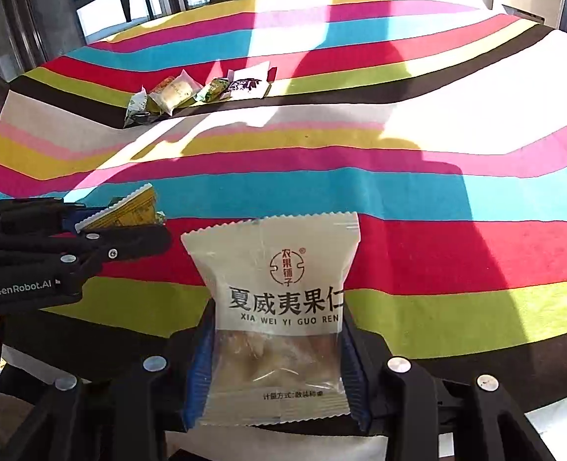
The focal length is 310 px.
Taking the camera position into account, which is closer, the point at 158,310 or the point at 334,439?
the point at 334,439

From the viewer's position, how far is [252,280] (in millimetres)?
111

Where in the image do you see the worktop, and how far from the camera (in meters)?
(448, 210), 0.228 meters

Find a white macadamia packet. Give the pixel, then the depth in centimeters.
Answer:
(274, 314), 11.2 centimeters

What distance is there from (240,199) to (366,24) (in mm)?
427

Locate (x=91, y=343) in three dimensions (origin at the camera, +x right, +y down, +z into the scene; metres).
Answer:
(-0.139, 0.082, 0.179)

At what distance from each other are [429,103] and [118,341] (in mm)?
431

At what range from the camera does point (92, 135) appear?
43.3 cm

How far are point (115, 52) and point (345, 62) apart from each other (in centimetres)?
48.8

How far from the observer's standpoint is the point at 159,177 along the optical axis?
0.316 m

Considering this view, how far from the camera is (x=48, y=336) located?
0.603 feet

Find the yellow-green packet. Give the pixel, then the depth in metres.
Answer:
[131, 210], 0.173 metres

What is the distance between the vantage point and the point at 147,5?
1592 mm

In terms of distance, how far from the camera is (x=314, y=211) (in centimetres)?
24.4

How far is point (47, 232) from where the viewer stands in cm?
15.2

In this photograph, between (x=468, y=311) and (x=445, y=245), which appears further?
(x=445, y=245)

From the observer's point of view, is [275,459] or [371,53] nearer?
[275,459]

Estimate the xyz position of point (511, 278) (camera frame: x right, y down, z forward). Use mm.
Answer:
(165, 34, 173)

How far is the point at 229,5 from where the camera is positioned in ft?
1.563

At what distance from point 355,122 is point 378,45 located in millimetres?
208
